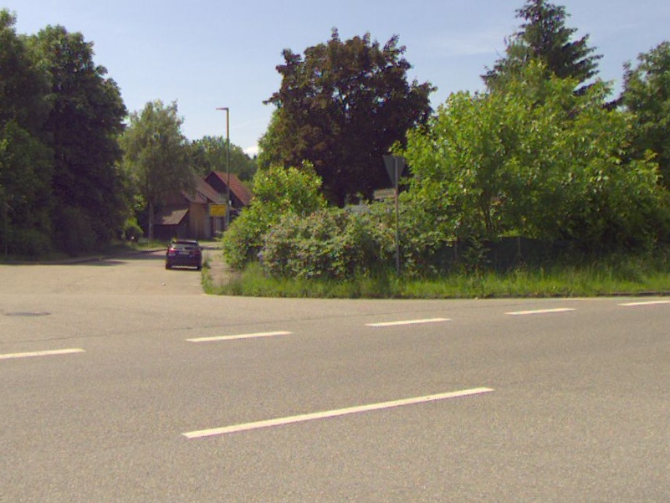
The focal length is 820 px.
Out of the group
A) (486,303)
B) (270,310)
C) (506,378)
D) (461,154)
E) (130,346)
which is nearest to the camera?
(506,378)

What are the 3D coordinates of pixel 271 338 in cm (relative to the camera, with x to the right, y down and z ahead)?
(-75, 97, 968)

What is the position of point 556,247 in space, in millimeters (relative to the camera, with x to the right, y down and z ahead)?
(5088, -118, 21213)

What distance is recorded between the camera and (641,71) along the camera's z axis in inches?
2921

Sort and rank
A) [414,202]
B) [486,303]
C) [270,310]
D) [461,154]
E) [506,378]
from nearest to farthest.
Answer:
[506,378] → [270,310] → [486,303] → [461,154] → [414,202]

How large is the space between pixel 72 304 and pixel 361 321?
17.2 feet

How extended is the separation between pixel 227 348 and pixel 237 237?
24.9 m

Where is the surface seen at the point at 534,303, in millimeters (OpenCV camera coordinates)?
(3107, 786, 14325)

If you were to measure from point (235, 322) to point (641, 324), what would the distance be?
16.8ft

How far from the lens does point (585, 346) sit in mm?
9528

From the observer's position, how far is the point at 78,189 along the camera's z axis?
5586 centimetres

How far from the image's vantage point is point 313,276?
775 inches

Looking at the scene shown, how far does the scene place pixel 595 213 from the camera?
22024 millimetres

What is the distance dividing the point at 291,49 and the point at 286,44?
2.26ft

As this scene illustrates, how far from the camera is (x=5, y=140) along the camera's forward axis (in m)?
43.0

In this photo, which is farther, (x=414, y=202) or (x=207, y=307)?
(x=414, y=202)

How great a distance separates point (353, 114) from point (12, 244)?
22128 millimetres

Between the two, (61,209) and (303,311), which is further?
(61,209)

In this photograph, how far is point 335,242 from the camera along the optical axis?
19577mm

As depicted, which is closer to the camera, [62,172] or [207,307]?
[207,307]

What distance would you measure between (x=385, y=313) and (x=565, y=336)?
108 inches

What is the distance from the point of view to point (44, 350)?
8.40m

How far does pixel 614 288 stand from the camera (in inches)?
708
